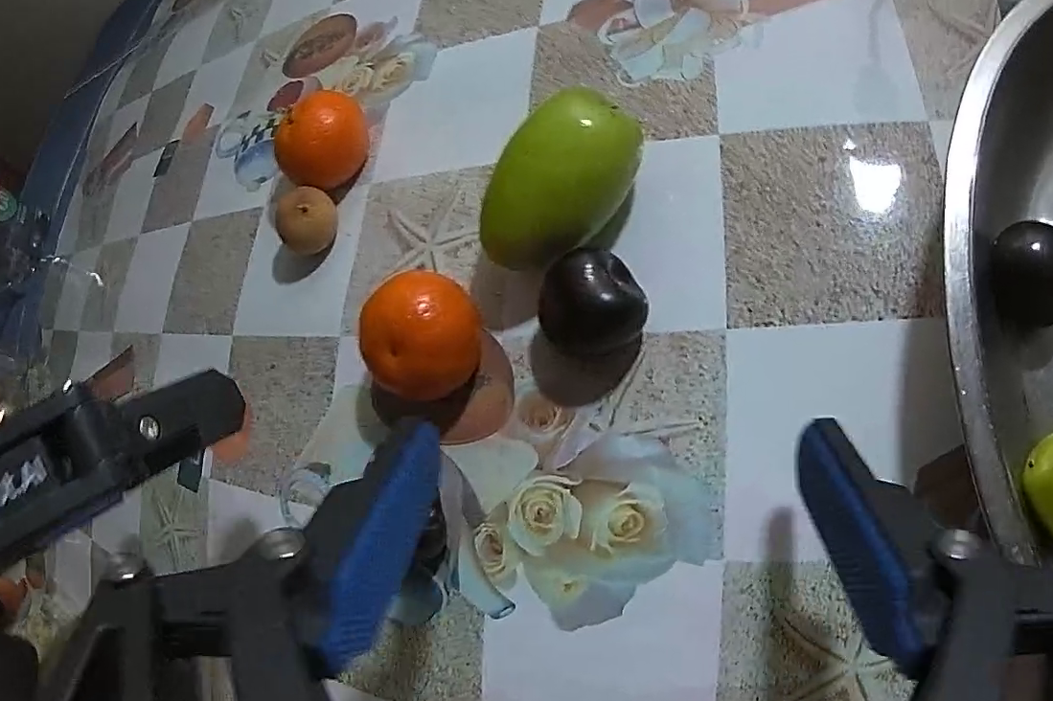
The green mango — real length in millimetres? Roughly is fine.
54

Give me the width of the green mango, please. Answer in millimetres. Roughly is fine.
36

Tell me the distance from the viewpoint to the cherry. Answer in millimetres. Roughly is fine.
117

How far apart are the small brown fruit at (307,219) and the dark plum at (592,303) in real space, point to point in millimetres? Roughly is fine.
119

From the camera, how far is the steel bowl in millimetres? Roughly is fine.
114

